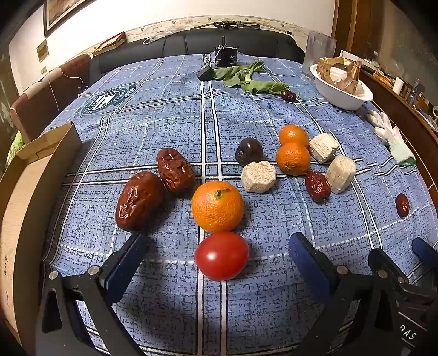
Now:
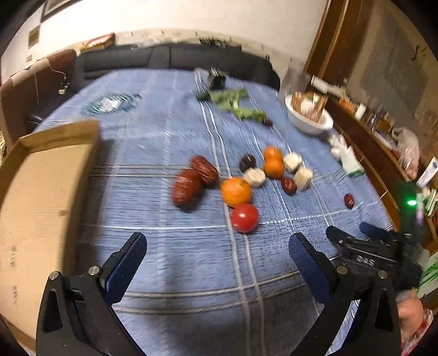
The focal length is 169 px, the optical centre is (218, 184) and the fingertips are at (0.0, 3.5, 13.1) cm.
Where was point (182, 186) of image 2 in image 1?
[125, 202]
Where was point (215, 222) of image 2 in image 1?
[179, 255]
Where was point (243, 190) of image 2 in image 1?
[220, 205]
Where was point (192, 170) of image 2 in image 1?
[150, 174]
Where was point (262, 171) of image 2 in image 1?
[272, 164]
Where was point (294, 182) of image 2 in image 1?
[326, 180]
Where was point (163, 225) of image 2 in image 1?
[111, 252]
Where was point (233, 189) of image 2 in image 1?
[203, 204]
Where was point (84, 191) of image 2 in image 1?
[50, 204]
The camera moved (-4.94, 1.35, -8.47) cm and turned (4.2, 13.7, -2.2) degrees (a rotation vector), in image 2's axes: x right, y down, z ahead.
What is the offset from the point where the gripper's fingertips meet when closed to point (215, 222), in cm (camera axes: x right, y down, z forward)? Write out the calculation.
In image 1: (179, 255)
Lens distortion: small
With the camera's turn undone = (179, 255) rotated by (-4.2, -13.7, 2.2) degrees = (127, 275)
Disparity in x = 127 - 215 = -88 px
Pixels from centre = 127 - 218 = -91 px
Depth = (focal length × move right - pixels from centre × move ahead) / disparity = (169 × (-4.94) - (-91) × (-8.47)) / (-88) = (-834.86 - 770.77) / (-88) = -1605.63 / (-88) = 18.2 cm
Right of the camera = (x - centre x) × depth / focal length = (215 - 218) × 18.2 / 169 = -0.3 cm
Down from the camera = (y - centre y) × depth / focal length = (222 - 184) × 18.2 / 169 = 4.1 cm
From the fingertips = (right, down, depth) - fingertips = (-0.3, 4.1, 18.2) - (0.0, 3.5, 13.1) = (-0.3, 0.6, 5.1) cm
Would the fingertips close on that exact spot? no
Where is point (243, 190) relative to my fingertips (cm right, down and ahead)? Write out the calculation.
In image 1: (220, 205)
Lens distortion: small
With the camera's turn undone = (220, 205) rotated by (-4.2, -13.7, 2.2) degrees = (178, 218)
Disparity in x = 178 - 243 = -65 px
Pixels from centre = 178 - 218 = -40 px
Depth = (focal length × move right - pixels from centre × move ahead) / disparity = (169 × (-4.94) - (-40) × (-8.47)) / (-65) = (-834.86 - 338.8) / (-65) = -1173.66 / (-65) = 18.1 cm
Right of the camera = (x - centre x) × depth / focal length = (243 - 218) × 18.1 / 169 = 2.7 cm
Down from the camera = (y - centre y) × depth / focal length = (190 - 184) × 18.1 / 169 = 0.6 cm
From the fingertips = (right, down, depth) - fingertips = (2.7, 0.6, 18.1) - (0.0, 3.5, 13.1) = (2.7, -2.9, 5.0) cm
Would the fingertips close on that exact spot? no
